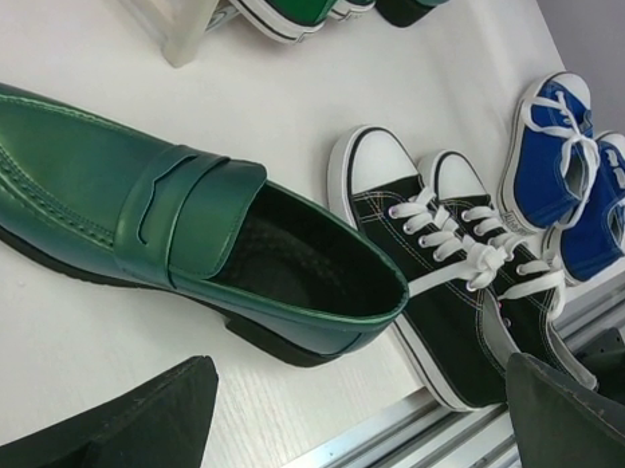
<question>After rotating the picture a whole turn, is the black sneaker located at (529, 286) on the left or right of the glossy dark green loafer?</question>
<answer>Right</answer>
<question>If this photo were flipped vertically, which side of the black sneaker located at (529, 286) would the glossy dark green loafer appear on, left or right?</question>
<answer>Left</answer>
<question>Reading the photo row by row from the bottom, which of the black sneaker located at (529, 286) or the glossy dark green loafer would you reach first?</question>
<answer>The black sneaker</answer>
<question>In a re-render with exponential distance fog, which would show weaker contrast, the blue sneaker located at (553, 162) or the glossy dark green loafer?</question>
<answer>The blue sneaker</answer>
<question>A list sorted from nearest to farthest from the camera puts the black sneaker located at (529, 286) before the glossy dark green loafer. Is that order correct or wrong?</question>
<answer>Wrong</answer>
